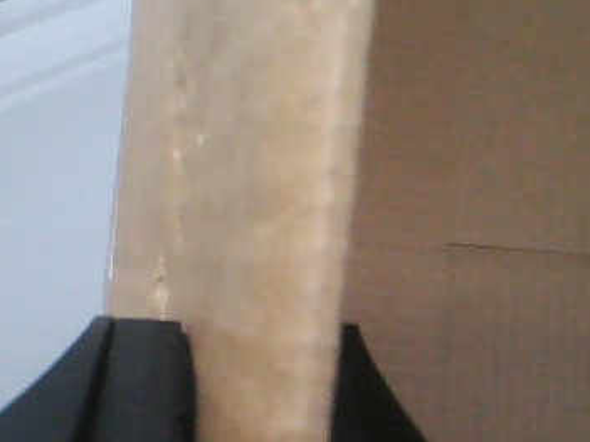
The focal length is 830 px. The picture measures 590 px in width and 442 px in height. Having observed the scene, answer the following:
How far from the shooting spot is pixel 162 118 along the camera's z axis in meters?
0.15

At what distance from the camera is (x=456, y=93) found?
348 mm

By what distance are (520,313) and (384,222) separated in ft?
0.22

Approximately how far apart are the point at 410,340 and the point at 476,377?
31mm

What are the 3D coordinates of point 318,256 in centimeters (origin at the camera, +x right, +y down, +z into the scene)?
(0.2, 0.3, 7.6)

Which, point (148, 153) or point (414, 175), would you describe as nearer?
point (148, 153)

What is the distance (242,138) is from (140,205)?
0.08m

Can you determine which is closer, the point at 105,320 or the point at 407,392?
the point at 105,320

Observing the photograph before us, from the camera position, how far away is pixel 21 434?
7.9cm

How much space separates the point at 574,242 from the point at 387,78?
4.17 inches

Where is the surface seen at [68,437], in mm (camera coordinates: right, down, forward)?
(-22, 21, 79)

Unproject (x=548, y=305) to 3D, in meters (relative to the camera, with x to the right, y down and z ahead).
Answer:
(0.104, 0.034, 0.358)

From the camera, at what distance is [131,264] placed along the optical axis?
0.17 m

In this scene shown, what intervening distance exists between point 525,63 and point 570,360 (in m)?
0.12

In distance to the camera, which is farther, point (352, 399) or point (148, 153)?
point (148, 153)

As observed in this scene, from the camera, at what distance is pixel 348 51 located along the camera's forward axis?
7.7 centimetres

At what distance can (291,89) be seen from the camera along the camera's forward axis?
83 millimetres

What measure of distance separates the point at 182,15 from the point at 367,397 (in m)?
0.08

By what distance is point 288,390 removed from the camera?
0.251 ft

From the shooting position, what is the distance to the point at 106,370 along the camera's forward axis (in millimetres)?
97

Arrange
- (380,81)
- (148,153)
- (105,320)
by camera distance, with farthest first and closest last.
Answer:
(380,81)
(148,153)
(105,320)

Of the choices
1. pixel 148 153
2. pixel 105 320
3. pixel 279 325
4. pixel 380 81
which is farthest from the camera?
pixel 380 81

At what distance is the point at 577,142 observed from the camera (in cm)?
36.2
